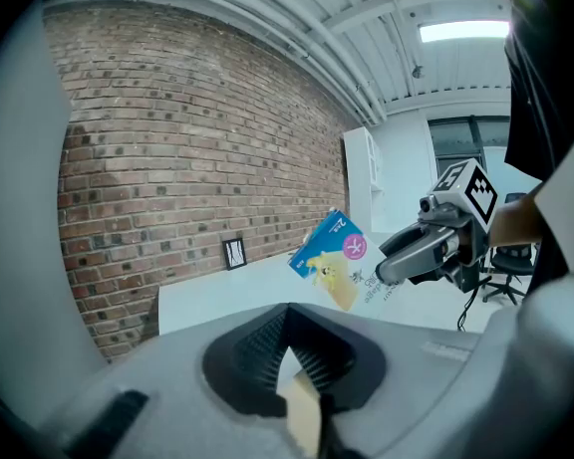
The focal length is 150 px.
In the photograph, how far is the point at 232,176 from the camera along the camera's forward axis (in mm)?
748

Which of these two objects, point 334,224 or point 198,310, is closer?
point 334,224

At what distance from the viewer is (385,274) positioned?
154 mm

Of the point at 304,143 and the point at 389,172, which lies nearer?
the point at 304,143

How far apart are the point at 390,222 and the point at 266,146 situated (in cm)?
230.5

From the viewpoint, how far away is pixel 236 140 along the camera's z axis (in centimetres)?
74.4

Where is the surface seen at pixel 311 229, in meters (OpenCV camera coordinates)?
(0.204, 0.000, 1.247)

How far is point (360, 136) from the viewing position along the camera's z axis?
141.6 cm

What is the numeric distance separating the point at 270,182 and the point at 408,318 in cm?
92.5

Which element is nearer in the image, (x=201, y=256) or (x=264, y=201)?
(x=201, y=256)

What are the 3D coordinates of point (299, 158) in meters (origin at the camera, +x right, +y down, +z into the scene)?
(0.098, -0.552, 1.111)

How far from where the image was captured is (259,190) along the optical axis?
87.3cm

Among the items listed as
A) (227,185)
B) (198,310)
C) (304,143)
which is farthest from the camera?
(304,143)

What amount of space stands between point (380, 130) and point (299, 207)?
237.2cm

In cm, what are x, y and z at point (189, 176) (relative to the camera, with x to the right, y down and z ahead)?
(-44.1, -24.2, 59.5)

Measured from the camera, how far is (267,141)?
2.926 ft

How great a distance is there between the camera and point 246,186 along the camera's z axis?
80.9 centimetres

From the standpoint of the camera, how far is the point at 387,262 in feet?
0.51

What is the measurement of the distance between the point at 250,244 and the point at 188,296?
43.6cm

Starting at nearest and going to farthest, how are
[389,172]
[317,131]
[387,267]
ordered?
[387,267] → [317,131] → [389,172]

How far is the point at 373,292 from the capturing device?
15.9cm

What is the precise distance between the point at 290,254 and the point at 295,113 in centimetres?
113.0

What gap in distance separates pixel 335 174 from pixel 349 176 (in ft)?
0.62
